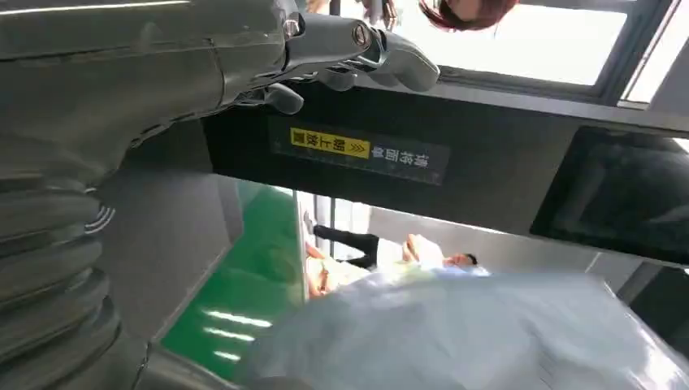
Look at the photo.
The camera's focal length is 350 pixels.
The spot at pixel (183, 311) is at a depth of 37 cm.
